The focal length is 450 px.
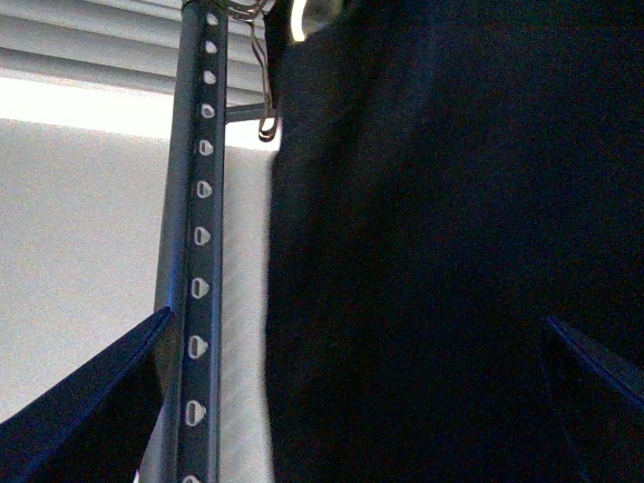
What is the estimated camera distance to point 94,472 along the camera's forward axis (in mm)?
71

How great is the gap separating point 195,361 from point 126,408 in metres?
0.315

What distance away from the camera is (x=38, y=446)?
0.197ft

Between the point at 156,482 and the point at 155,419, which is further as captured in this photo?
the point at 156,482

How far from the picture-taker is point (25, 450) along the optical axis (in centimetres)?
5.9

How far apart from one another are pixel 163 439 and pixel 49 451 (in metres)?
0.305

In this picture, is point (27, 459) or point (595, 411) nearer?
point (27, 459)

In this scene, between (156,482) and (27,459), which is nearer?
(27,459)

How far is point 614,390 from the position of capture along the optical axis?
78 millimetres

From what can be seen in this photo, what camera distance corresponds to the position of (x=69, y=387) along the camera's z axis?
0.072m

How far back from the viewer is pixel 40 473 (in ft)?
0.191

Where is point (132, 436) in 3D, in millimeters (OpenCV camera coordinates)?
(-35, 36, 81)

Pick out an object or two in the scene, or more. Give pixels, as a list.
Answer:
- shirt [436,246]
- wire hook [267,100]

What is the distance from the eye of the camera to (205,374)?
1.231 feet

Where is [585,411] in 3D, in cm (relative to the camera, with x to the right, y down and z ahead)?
(5.0, 3.2, 8.5)

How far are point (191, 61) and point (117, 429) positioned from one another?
541mm

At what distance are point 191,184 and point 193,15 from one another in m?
0.266

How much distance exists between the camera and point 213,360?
0.386 meters
